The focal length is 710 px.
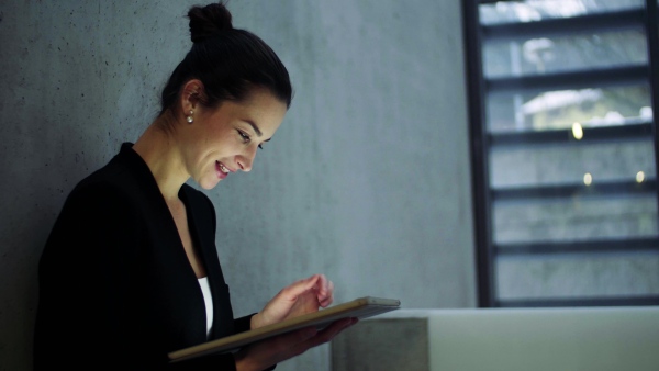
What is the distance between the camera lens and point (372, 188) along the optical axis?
2.89 meters

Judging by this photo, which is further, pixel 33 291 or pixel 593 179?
pixel 593 179

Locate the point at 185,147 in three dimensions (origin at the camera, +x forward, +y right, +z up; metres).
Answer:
(1.36, -0.28, 0.07)

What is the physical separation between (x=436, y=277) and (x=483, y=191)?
85 cm

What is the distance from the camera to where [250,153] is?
1405 millimetres

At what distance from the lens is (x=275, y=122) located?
142 cm

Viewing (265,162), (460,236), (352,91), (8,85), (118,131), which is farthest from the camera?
(460,236)

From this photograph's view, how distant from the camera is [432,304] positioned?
11.3 ft

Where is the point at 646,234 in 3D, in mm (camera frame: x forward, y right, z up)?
(3908, 1738, -268)

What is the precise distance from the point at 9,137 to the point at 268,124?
469mm

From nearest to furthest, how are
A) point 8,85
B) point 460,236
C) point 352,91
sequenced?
point 8,85
point 352,91
point 460,236

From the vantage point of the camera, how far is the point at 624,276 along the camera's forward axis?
12.9 ft

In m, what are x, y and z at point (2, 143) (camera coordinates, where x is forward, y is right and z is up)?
(1.18, -0.54, 0.07)

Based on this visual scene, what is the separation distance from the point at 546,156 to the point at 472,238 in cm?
63

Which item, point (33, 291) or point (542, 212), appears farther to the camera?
point (542, 212)

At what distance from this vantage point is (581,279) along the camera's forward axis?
157 inches

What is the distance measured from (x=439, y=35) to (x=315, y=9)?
1.52 metres

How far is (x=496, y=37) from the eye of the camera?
166 inches

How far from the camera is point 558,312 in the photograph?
1835mm

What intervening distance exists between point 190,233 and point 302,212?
2.92 feet

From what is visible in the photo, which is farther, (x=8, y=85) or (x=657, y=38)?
(x=657, y=38)

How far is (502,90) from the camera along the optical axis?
4180 millimetres

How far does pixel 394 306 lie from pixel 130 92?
76cm
